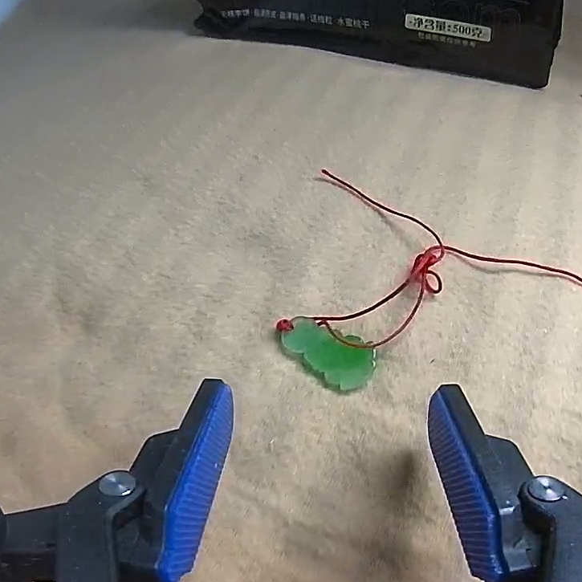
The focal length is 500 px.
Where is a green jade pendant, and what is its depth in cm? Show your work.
Pixel: (344, 368)
Opposite edges: (279, 332), (371, 377)
Size in the image = √((371 - 279)² + (377 - 332)²) = 102 px
Physical size ≈ 3.3 cm
Depth = focal length · physical size / size in the image = 500 · 3.3 / 102 = 16.2 cm
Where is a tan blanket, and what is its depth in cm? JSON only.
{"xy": [90, 227], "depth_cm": 20.2}
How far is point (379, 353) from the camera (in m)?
0.15
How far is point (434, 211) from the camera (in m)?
0.18
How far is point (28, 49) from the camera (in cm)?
35.4
